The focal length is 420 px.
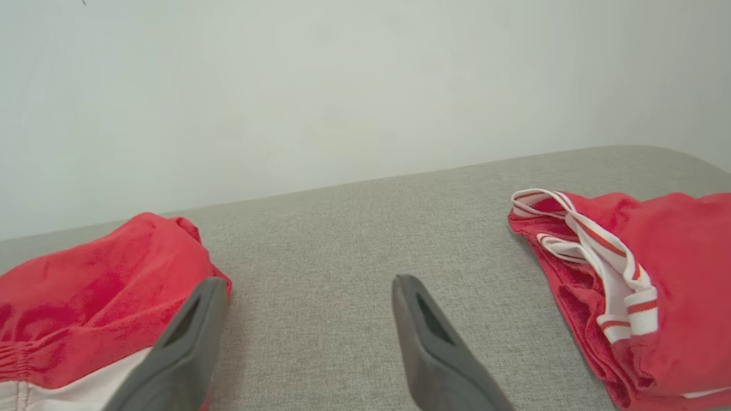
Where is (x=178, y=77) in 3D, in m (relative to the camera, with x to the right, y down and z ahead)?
(-0.259, -0.177, 0.591)

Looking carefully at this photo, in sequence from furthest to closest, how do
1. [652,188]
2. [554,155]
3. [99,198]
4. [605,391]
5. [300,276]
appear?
[99,198], [554,155], [652,188], [300,276], [605,391]

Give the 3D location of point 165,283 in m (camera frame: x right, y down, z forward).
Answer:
(-0.103, 0.039, 0.204)

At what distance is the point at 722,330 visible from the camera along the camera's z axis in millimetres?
193

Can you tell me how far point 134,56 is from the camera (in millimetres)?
579

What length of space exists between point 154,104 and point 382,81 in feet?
1.061

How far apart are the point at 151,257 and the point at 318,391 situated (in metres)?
0.122

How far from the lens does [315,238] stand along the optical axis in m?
0.354

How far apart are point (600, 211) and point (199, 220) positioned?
358 millimetres

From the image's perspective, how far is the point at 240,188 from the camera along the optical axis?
0.656 meters

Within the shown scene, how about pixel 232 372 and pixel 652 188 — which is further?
pixel 652 188

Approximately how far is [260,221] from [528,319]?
0.259 meters

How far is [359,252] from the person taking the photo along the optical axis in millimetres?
327

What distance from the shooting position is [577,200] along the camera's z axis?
0.956 feet

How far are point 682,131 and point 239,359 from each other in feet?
2.245

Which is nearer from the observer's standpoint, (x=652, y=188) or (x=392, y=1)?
(x=652, y=188)

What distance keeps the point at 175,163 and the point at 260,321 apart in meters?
0.455

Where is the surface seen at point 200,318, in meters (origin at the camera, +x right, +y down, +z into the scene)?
(-0.036, 0.025, 0.087)

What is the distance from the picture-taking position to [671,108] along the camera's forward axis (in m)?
0.629

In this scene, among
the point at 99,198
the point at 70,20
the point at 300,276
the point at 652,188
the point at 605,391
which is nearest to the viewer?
the point at 605,391

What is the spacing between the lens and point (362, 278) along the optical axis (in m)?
0.296

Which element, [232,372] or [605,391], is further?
[232,372]

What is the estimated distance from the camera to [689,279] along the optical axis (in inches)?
8.82
